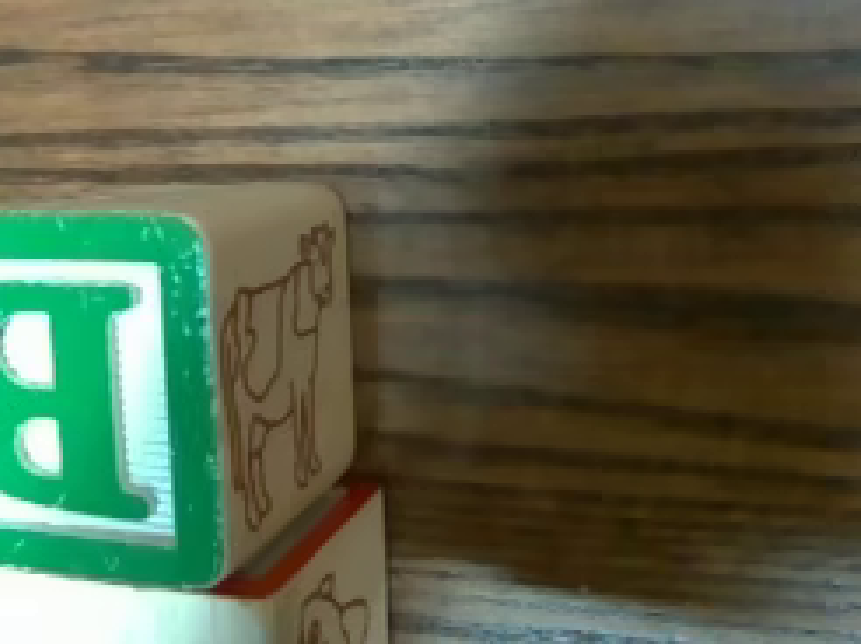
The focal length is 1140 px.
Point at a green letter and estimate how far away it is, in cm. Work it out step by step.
Position in the image: (78, 309)
Edges: (38, 286), (53, 506)
Size in pixels = √((53 - 38)² + (506 - 286)²) = 221 px
Physical size ≈ 1.8 cm
Distance from the camera = focal length × physical size / size in pixels = 1140 × 1.8 / 221 = 9.3 cm
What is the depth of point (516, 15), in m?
0.10
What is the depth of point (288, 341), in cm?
9.7
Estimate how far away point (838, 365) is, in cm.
10.0
